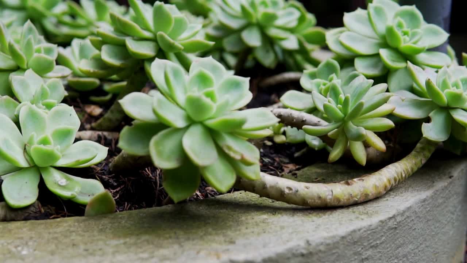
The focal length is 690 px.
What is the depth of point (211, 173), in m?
0.516
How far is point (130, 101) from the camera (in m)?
0.525
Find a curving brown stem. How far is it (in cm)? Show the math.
Position in the image: (344, 187)
Endpoints: (235, 186), (433, 151)
Span in pixels = √((433 - 235)² + (186 - 151)²) = 201 px
True span ≈ 17.1 cm
Depth = focal length × true span / span in pixels = 690 × 17.1 / 201 = 58.7 cm
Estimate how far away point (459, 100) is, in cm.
62.1
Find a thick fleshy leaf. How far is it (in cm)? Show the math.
Position in the image: (138, 137)
Endpoints: (120, 148), (161, 123)
Span in pixels = √((161 - 120)² + (148 - 123)²) = 48 px
True span ≈ 3.7 cm
Depth = focal length × true span / span in pixels = 690 × 3.7 / 48 = 53.2 cm
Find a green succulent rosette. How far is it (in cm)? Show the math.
Position in the image: (195, 126)
Endpoints: (125, 96), (258, 153)
Span in pixels = √((258 - 125)² + (153 - 96)²) = 145 px
True span ≈ 11.2 cm
Depth = focal length × true span / span in pixels = 690 × 11.2 / 145 = 53.3 cm
